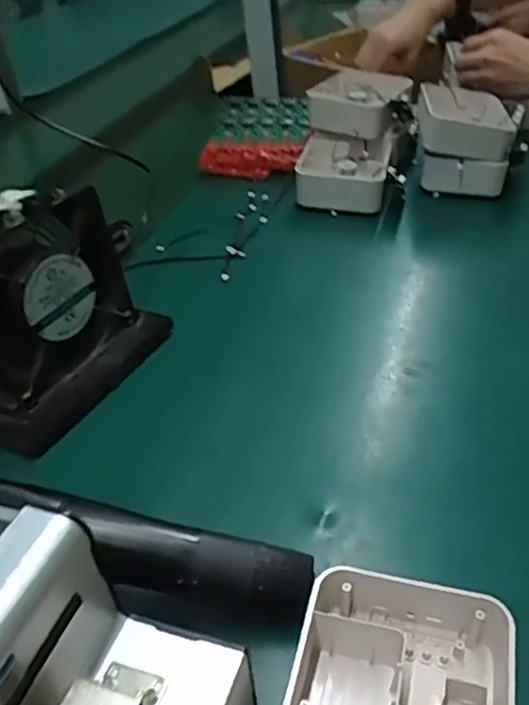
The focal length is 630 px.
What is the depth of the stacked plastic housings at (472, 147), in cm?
75.2
